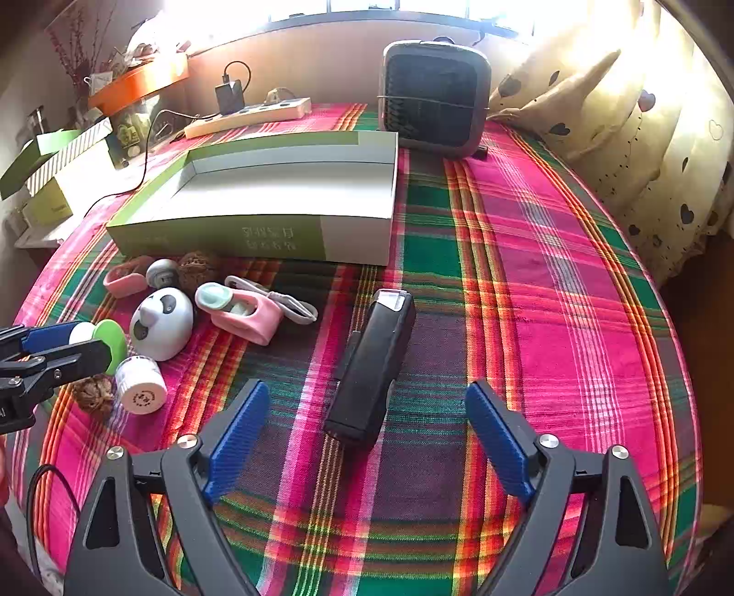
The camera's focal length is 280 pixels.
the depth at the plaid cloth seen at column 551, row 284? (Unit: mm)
160 mm.
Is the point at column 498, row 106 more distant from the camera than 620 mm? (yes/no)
No.
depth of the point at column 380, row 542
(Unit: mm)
82 mm.
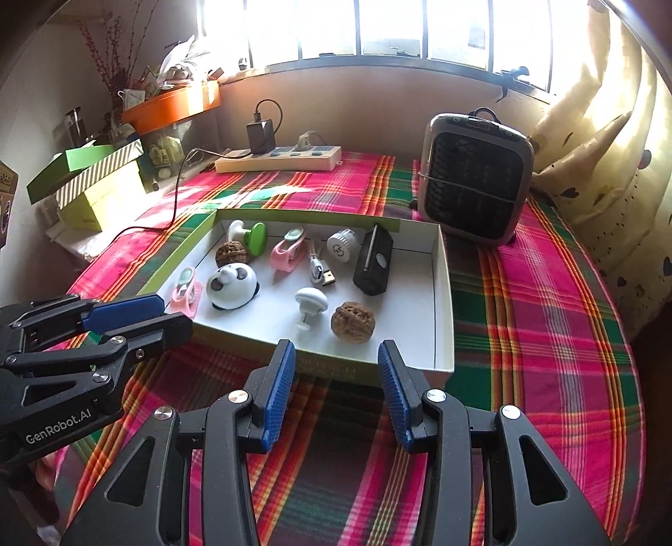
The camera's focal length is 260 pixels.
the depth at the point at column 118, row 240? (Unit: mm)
318 mm.
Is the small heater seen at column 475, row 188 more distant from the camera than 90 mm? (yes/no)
Yes.
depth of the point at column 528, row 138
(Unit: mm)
321 mm.
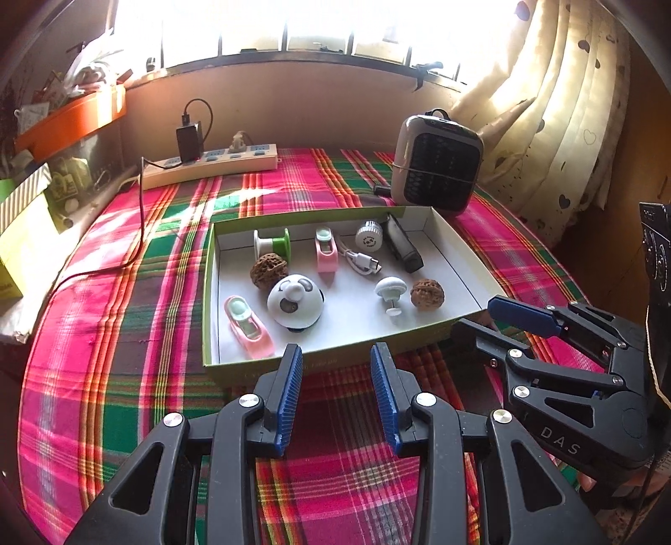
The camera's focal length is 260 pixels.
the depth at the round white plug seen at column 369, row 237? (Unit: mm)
245 mm.
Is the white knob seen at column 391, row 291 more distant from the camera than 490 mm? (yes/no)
No.
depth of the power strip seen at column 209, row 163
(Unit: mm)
349 mm.
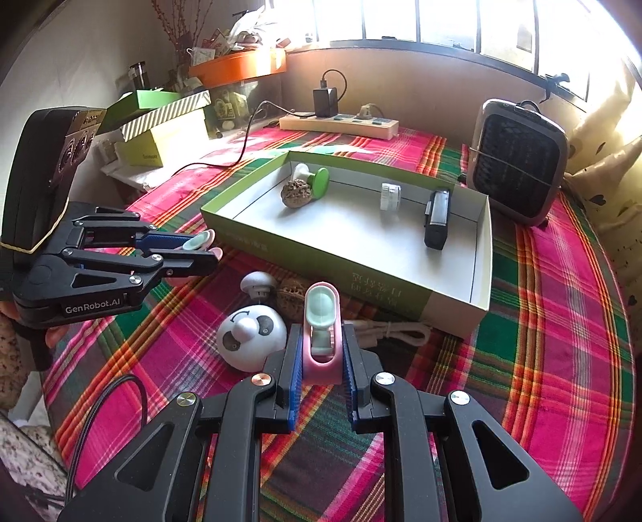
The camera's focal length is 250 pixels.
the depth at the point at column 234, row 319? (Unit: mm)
143 mm.
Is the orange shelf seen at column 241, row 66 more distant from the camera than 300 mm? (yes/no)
Yes.
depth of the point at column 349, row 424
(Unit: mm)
117 mm.
